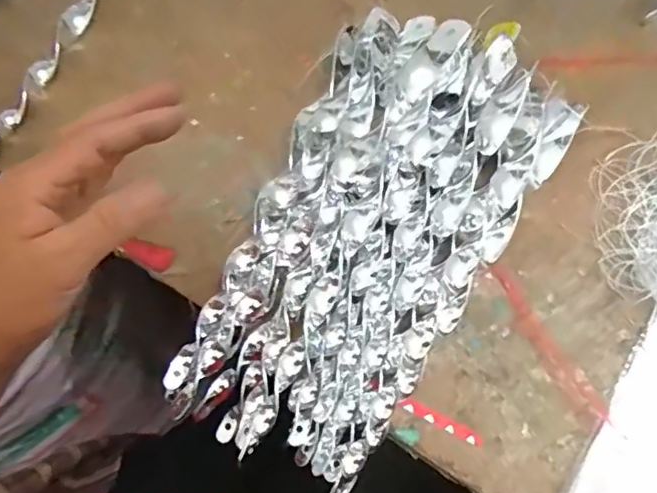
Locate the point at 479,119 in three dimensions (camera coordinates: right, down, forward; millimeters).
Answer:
(99, -83, 373)

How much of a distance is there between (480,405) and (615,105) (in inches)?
9.51

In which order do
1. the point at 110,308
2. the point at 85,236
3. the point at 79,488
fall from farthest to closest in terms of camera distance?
the point at 110,308, the point at 79,488, the point at 85,236

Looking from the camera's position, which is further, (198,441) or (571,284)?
(198,441)

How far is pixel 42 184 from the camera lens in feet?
0.850

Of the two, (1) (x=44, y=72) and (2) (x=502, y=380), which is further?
(1) (x=44, y=72)

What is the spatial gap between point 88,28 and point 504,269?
40.1 cm

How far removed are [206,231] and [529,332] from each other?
0.719 feet

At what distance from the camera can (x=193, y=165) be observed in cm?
41.8

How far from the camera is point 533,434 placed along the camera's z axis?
0.312 meters

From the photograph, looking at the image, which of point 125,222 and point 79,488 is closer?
point 125,222

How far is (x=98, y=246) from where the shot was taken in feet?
0.891

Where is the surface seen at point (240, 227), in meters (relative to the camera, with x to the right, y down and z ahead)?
(-0.059, -0.013, 0.395)

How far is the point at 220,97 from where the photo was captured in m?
0.449

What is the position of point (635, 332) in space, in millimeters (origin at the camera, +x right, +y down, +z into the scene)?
(182, 51, 329)

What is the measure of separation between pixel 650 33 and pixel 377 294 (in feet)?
0.998

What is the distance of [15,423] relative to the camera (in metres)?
0.608

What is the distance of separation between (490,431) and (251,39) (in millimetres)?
348

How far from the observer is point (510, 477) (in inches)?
11.94

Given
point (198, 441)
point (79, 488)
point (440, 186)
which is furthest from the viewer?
point (198, 441)

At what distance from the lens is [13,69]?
19.52 inches

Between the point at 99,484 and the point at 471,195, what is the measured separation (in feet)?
1.182

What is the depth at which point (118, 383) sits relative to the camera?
2.429ft
